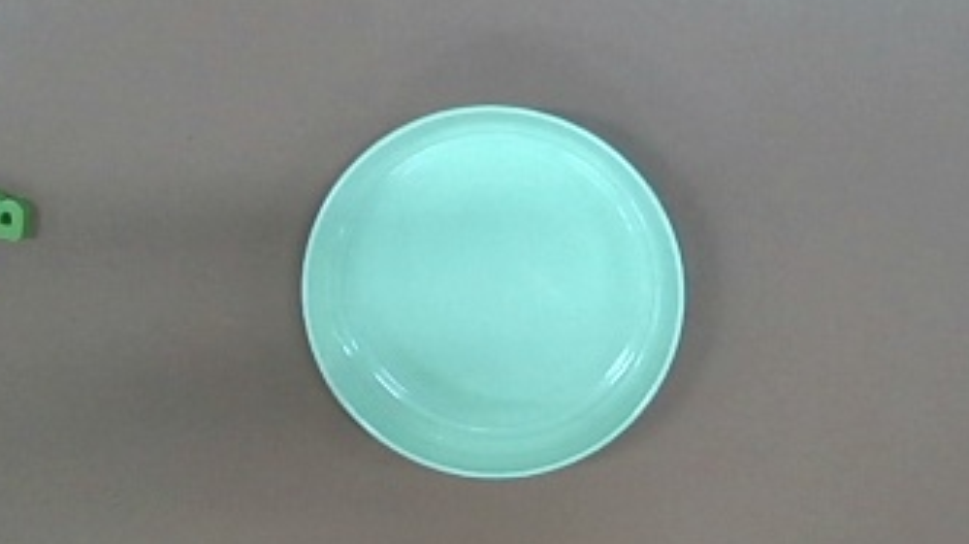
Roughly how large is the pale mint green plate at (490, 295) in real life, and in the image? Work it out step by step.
True size ≈ 19.7 cm
Edges: (304, 292), (682, 292)
Size in pixels = 682 - 304 = 378 px
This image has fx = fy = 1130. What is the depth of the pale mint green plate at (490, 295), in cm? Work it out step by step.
Distance from the camera = focal length · true size / size in pixels = 1130 · 19.7 / 378 = 58.9 cm
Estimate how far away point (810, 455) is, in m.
0.619
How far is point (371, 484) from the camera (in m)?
0.628
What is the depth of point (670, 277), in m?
0.583
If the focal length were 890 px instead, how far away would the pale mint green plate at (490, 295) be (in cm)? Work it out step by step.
Distance from the camera = focal length · true size / size in pixels = 890 · 19.7 / 378 = 46.4 cm
